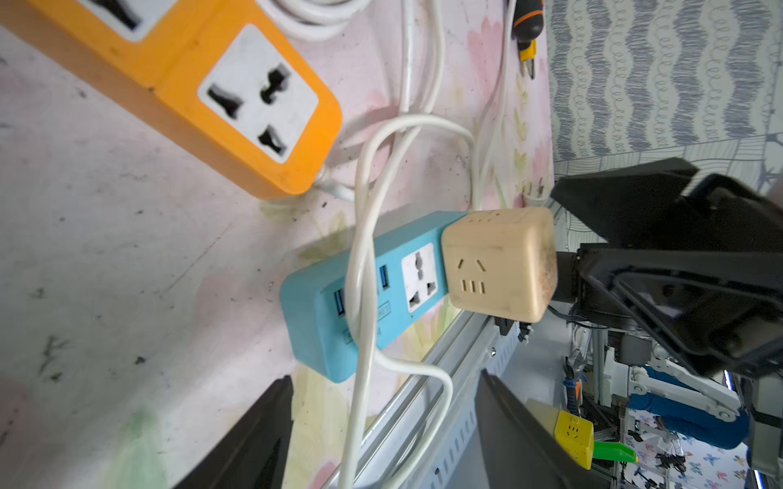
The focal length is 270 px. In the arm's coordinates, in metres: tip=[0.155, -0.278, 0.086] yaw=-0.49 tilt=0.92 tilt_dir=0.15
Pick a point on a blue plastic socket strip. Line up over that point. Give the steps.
Blue plastic socket strip: at (314, 313)
Spot straight below the gripper: (310, 354)
Gap right in the image: about -0.003 m
Gap up in the image: about 0.019 m
Image right, in the arm's axes = (cos(yaw), sin(yaw)) = (cos(-0.49), sin(-0.49)) = (0.882, -0.471)
Image up, in the arm's axes = (-sin(yaw), cos(yaw)) = (0.471, 0.882)
Move = gap right * image right + gap up * image up = -0.003 * (0.882, -0.471) + 0.019 * (0.471, 0.882) = (0.006, 0.018) m
Target = tip + move = (0.155, -0.278) + (0.006, 0.018) = (0.161, -0.260) m
Distance to move = sqrt(0.006^2 + 0.018^2) = 0.019 m
Lined up to begin with (within 0.02 m)? 0.019 < 0.02, so yes
